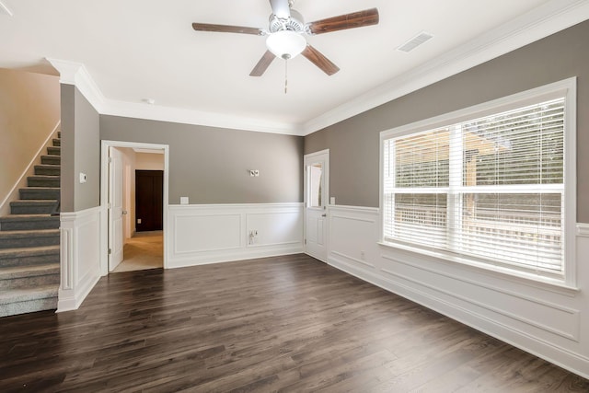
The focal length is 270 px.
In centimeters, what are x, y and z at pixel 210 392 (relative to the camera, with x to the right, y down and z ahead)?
(-56, 131, 177)

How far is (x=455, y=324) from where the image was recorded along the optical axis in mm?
2697

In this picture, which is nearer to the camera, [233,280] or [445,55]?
[445,55]

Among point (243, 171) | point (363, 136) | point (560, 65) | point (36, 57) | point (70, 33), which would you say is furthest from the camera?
point (243, 171)

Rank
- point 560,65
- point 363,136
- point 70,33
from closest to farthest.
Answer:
point 560,65, point 70,33, point 363,136

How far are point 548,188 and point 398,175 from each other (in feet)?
5.22

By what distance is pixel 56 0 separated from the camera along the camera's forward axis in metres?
2.01

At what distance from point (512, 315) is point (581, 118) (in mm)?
1684

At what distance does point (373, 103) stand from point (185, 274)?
3912 millimetres

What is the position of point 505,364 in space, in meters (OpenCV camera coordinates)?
(1.66, 1.32, 2.08)

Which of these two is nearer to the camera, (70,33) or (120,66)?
(70,33)

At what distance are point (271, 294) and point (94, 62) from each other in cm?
343

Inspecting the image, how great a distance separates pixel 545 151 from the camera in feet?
7.17

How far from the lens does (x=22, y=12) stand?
2.15 meters

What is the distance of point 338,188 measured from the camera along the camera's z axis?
184 inches

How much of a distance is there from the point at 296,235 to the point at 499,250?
3.77 metres

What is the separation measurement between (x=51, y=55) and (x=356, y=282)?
15.1 feet

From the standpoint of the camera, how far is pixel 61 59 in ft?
9.50

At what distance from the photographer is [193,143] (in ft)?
15.8

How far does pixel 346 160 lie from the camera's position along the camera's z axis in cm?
446

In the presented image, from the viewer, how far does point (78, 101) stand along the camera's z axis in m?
3.17

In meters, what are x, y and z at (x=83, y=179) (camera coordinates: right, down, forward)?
(-2.67, -0.22, 3.36)

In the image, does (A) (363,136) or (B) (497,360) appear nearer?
(B) (497,360)
